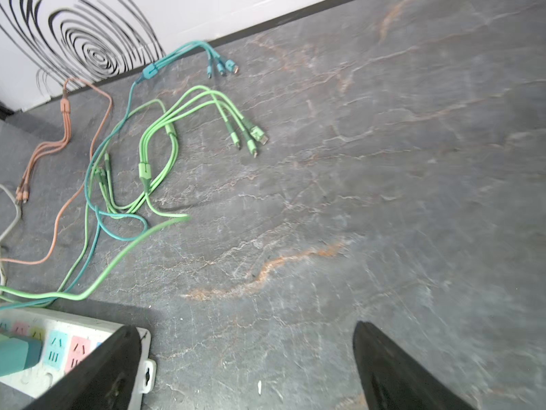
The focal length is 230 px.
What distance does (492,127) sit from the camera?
7.93 inches

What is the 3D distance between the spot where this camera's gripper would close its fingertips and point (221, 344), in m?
0.15

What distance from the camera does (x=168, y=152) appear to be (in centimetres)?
30.6

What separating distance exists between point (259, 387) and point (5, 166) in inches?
27.45

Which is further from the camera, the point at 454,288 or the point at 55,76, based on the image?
the point at 55,76

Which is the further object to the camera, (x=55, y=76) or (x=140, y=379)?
(x=55, y=76)

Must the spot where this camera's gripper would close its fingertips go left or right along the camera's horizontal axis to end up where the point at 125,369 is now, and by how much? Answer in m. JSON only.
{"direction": "left", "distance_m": 0.041}

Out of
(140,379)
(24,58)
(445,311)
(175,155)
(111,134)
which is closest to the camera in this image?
(445,311)

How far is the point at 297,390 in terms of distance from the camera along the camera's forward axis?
18.8 centimetres

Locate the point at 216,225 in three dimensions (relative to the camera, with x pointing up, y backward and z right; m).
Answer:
(-0.021, -0.250, -0.064)

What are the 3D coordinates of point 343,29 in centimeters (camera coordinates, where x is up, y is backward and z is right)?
(18.6, -27.1, 7.8)

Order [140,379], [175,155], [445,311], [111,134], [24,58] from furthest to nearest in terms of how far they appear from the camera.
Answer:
[24,58] → [111,134] → [175,155] → [140,379] → [445,311]

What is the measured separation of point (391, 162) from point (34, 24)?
24.22 inches

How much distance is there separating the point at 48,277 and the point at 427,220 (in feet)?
1.61

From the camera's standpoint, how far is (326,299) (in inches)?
7.90

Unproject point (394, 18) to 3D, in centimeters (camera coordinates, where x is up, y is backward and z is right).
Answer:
(18.2, -25.5, 12.5)

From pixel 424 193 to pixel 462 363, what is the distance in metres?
0.11

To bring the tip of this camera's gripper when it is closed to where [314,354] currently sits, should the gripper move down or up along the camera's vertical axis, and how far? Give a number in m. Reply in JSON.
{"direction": "down", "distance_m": 0.063}

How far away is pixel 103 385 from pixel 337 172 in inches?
8.40

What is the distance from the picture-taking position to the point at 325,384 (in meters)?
0.18

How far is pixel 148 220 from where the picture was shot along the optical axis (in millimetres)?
283

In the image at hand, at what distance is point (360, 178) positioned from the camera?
220 millimetres

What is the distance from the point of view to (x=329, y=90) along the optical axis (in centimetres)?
25.5

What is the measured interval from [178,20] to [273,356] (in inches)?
17.74

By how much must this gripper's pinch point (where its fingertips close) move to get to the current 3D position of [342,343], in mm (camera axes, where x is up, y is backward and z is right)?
(-52, -95, 66)

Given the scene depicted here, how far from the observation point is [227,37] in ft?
1.14
